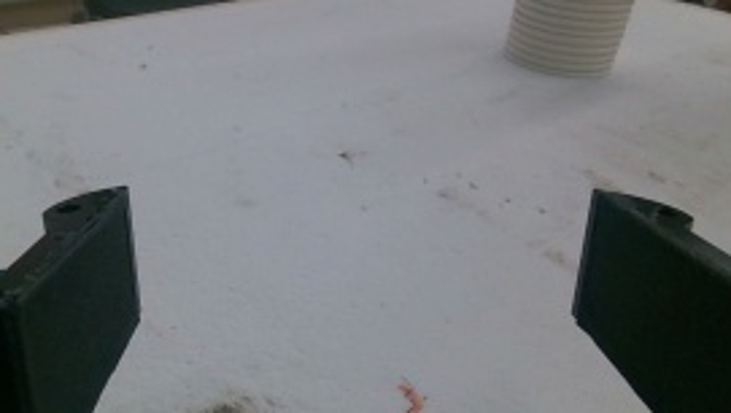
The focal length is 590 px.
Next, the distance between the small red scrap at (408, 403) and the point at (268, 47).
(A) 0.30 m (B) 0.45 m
(A) 0.30 m
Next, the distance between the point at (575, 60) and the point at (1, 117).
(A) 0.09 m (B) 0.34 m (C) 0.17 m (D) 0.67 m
(B) 0.34 m
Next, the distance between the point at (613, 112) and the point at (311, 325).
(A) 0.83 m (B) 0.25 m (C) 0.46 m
(B) 0.25 m
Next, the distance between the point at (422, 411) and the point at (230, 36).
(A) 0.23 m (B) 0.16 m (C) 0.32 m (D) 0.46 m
(C) 0.32 m
